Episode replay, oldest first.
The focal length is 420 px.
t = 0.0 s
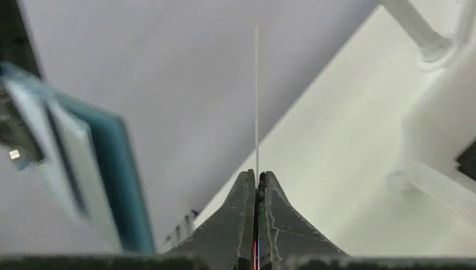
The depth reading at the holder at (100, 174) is 21cm.
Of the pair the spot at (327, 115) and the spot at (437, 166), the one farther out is the spot at (327, 115).
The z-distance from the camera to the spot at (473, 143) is 39cm.
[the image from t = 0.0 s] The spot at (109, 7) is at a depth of 70cm.
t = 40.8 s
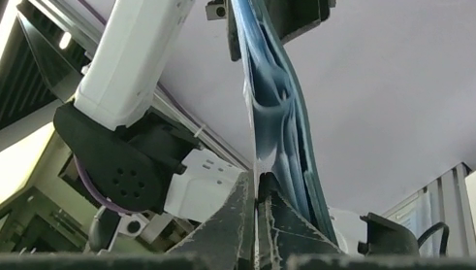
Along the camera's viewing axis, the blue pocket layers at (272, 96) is 12cm out.
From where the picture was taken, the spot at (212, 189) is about 40cm away.
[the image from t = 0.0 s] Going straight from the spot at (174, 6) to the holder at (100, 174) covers 55cm.
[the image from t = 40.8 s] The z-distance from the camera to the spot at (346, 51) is 64cm.
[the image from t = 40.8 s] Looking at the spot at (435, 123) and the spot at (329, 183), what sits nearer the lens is the spot at (435, 123).
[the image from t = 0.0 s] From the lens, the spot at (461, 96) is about 37cm away.
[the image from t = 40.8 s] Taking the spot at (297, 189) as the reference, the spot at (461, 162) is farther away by 53cm.
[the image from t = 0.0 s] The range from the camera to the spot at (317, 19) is 76cm.
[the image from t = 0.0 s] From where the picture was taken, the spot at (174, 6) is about 71cm away.
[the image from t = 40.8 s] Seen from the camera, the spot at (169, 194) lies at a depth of 41cm.
